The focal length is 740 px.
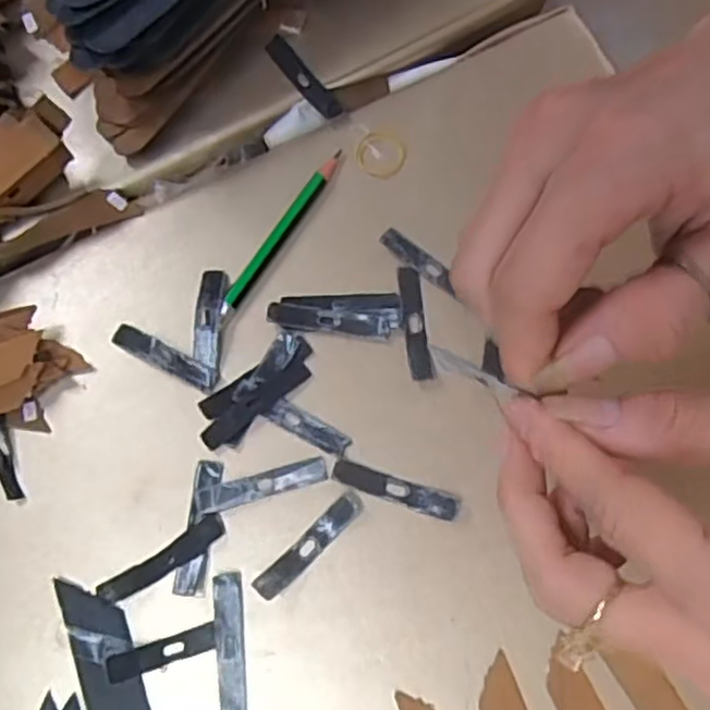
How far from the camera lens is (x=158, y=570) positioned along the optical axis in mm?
296

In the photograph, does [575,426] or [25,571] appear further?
[25,571]

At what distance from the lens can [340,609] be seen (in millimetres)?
291

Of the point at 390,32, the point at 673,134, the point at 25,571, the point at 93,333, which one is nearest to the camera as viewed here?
the point at 673,134

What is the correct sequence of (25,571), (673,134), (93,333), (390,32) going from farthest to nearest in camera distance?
(390,32)
(93,333)
(25,571)
(673,134)

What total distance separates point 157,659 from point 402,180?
0.231m

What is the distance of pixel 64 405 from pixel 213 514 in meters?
0.083

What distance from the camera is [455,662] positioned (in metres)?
0.286

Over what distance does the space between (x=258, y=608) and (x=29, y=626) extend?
92mm

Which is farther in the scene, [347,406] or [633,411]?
[347,406]

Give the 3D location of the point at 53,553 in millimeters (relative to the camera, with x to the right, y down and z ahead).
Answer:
(-123, 81, 301)

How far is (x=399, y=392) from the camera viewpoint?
316 mm

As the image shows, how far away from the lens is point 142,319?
1.087 feet

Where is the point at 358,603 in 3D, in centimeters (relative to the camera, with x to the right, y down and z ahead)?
(0.2, 9.8, 29.2)

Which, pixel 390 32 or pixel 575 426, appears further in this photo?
pixel 390 32

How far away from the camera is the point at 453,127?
0.350 meters

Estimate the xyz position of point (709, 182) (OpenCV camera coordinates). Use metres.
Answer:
(0.084, -0.041, 0.175)

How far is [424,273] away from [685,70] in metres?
0.157

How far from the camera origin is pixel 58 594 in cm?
29.4

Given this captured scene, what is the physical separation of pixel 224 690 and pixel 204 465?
0.287 feet

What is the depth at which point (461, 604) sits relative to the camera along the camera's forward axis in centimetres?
29.2

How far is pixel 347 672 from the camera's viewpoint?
0.934ft

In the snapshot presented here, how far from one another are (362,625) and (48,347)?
176 millimetres
